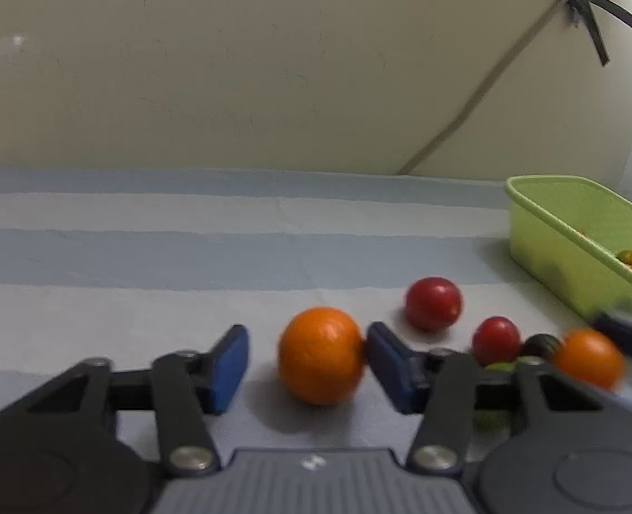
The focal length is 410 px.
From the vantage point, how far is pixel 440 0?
0.322 m

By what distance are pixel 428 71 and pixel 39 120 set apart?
14.52 inches

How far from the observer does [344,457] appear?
0.065 meters

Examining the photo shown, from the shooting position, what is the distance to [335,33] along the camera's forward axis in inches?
12.69

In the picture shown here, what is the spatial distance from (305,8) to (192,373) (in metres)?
0.316

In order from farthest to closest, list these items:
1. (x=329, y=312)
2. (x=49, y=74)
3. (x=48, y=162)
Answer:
(x=48, y=162) > (x=49, y=74) > (x=329, y=312)

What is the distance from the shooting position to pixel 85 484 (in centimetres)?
5.0

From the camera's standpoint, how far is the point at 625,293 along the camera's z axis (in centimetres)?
19.6

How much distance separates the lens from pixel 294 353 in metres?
0.137

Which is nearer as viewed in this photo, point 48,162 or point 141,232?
point 141,232

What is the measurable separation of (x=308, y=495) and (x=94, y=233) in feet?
0.772

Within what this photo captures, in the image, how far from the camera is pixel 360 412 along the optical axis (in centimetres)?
16.4

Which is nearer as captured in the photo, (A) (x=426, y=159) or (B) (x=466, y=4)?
(B) (x=466, y=4)

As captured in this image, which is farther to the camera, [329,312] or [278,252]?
[278,252]

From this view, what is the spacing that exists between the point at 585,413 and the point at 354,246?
0.216 metres

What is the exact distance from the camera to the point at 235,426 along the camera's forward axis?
15.0 cm

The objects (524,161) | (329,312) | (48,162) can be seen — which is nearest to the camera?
(329,312)

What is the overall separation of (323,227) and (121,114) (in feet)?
0.663

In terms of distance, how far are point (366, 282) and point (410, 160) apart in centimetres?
22.5

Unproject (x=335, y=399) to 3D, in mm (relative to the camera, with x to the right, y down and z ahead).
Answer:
(7, 51, 141)

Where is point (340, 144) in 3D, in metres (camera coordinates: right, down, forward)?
(0.024, -0.109, 0.389)

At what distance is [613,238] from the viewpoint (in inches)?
12.89

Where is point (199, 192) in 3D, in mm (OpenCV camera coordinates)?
(-90, -49, 307)
